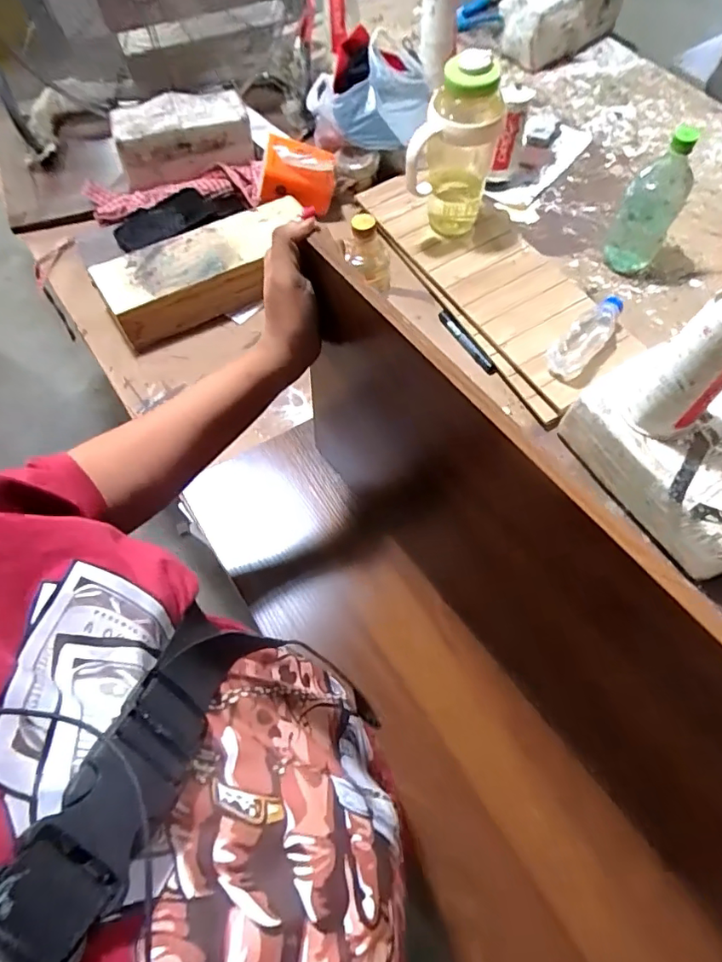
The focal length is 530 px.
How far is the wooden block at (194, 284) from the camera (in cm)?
80.3
